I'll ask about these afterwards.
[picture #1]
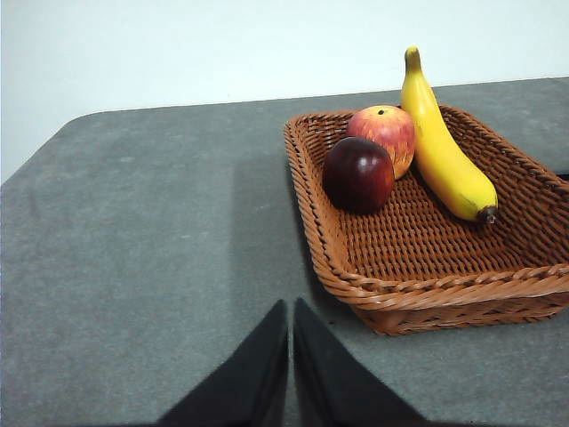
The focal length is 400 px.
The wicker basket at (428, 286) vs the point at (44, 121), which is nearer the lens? The wicker basket at (428, 286).
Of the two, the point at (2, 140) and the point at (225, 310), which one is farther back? The point at (2, 140).
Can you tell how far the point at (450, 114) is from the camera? 0.432 m.
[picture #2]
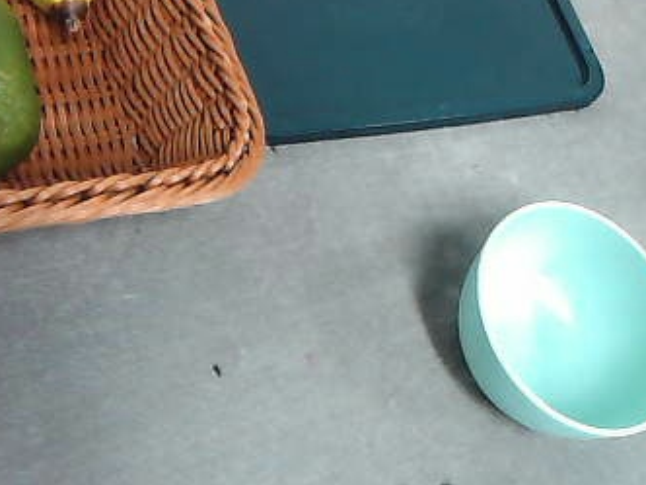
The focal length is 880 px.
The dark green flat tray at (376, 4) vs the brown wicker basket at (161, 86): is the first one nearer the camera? No.
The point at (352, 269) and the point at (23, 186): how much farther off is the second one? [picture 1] 0.149 m.
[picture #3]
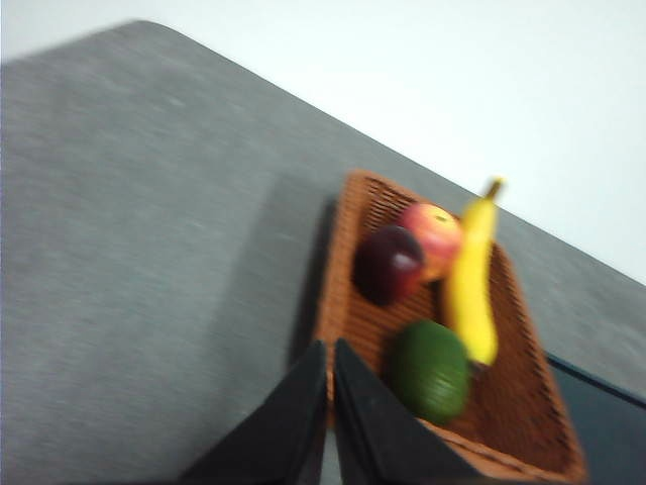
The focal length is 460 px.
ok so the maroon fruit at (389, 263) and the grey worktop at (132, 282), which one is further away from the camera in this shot The maroon fruit.
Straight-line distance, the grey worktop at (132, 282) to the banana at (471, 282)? 0.284 m.
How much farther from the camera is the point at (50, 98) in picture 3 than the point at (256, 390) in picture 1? 0.325 m.
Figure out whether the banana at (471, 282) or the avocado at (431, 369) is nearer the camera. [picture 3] The avocado.
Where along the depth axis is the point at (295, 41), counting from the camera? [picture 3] 0.644 m.
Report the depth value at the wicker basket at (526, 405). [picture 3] 0.341 m.
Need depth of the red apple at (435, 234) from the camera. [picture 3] 0.412 m.
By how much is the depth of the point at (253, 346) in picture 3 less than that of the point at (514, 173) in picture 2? 0.196 m.
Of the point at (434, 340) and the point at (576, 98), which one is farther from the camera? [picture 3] The point at (576, 98).
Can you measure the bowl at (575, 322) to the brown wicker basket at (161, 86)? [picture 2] 0.243 m.
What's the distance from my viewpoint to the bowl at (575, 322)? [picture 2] 0.468 m.
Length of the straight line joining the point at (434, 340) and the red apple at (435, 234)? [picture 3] 0.121 m.
